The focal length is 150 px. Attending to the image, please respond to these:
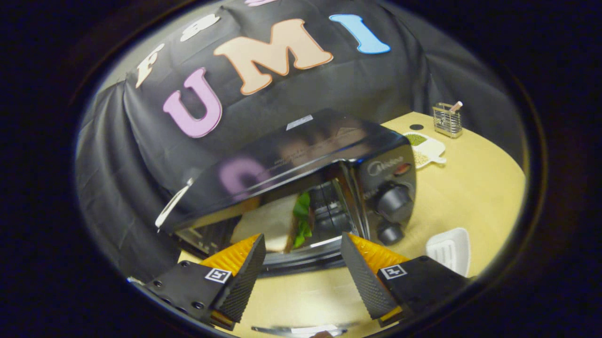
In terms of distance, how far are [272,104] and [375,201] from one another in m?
0.507

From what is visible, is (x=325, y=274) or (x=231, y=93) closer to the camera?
(x=325, y=274)

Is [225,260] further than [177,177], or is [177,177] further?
[177,177]

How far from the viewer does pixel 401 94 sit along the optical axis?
47.6 centimetres

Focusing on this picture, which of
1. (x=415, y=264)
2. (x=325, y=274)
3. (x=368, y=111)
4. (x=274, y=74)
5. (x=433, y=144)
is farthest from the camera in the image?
(x=368, y=111)

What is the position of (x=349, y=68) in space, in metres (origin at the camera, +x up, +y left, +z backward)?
(0.446, -0.163, -0.413)

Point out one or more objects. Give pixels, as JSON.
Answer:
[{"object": "black toaster oven", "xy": [301, 150]}, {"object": "wooden table", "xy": [475, 188]}, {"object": "shiny handle", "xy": [296, 330]}, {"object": "small metal rack", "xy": [447, 119]}, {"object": "white ridged dish", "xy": [449, 249]}]

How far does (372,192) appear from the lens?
10.2 centimetres

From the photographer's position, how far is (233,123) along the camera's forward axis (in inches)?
19.62

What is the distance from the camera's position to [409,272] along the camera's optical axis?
52 millimetres

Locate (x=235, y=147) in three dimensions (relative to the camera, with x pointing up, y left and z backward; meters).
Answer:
(0.126, 0.269, -0.555)

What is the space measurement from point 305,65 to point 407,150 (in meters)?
0.522

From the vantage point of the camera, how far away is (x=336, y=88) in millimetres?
459

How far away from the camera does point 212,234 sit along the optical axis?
0.203 metres

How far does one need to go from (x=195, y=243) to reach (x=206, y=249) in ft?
0.080

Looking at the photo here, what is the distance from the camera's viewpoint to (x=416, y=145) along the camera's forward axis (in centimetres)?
33.9

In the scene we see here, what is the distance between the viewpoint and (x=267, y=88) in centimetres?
43.9

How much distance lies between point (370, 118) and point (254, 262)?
2.071ft
